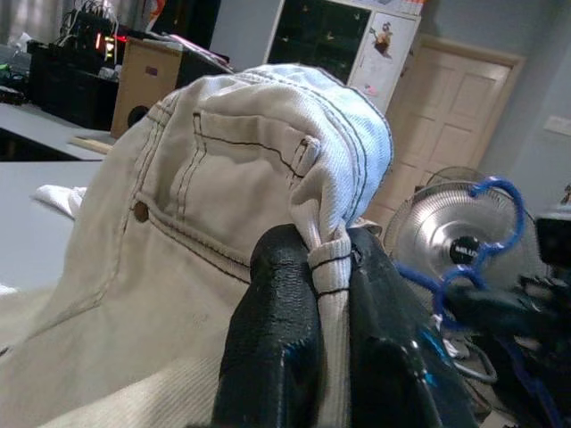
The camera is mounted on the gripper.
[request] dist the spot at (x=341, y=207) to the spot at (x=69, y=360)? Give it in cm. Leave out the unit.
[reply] 12.4
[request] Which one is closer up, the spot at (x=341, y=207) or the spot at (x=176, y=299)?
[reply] spot at (x=341, y=207)
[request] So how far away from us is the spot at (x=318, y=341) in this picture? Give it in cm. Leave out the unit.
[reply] 6.1
